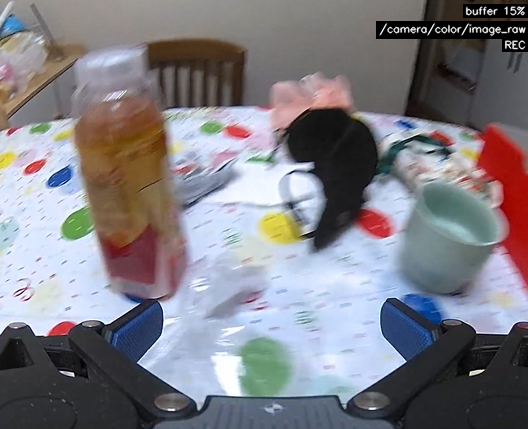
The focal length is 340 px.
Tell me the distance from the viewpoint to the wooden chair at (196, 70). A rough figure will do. It's roughly 111 cm from the lens.
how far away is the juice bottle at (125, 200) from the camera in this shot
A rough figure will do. Roughly 20 cm.
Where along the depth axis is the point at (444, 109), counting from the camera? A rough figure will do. It's roughly 261 cm from the lens.
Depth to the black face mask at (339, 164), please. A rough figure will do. Roughly 31 cm from the viewpoint.
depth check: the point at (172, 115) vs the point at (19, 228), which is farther Looks like the point at (172, 115).
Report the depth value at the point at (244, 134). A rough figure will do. Roughly 50 cm from the viewpoint.
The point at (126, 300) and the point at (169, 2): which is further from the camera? That's the point at (169, 2).
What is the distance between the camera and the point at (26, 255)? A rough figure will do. About 29 cm.
